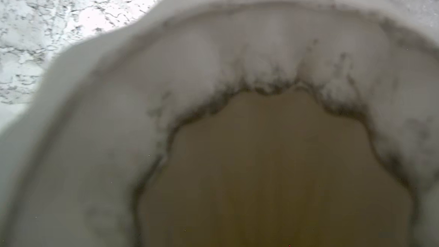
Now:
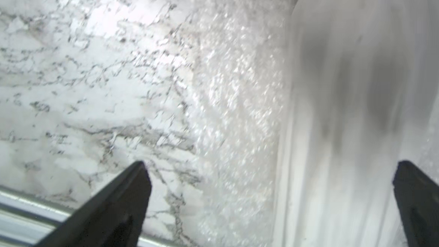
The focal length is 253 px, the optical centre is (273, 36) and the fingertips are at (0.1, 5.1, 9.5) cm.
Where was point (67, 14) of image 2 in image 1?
[60, 46]
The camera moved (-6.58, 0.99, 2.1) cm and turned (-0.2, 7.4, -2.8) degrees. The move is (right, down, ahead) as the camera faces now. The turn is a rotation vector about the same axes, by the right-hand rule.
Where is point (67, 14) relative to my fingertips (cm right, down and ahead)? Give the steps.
Match in image 1: (60, 46)
Lens distortion: small
Without the rotation = (60, 46) rotated by (0.2, -7.4, 2.8) degrees = (-3, 34)
Parallax in x = -3 - 67 = -70 px
Pixels from centre = -3 - 273 = -276 px
Depth = (focal length * move right - pixels from centre * move ahead) / parallax = (253 * (-6.58) - (-276) * 2.1) / (-70) = (-1664.74 - (-579.6)) / (-70) = -1085.14 / (-70) = 15.5 cm
Right of the camera = (x - centre x) * depth / focal length = (67 - 273) * 15.5 / 253 = -12.6 cm
Down from the camera = (y - centre y) * depth / focal length = (14 - 36) * 15.5 / 253 = -1.3 cm
From the fingertips = (right, down, depth) - fingertips = (-12.6, -1.3, 15.5) - (0.1, 5.1, 9.5) = (-12.7, -6.4, 6.0) cm
If I closed now, would that point be between the fingertips? no
